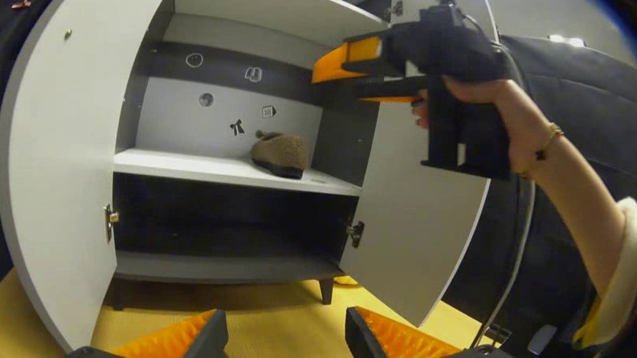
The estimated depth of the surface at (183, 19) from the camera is 0.49 metres.
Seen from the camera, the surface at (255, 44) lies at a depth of 0.60 metres.
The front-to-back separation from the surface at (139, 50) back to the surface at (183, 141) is 0.26 metres.
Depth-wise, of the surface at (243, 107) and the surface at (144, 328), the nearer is the surface at (144, 328).
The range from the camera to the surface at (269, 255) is 0.51 metres.
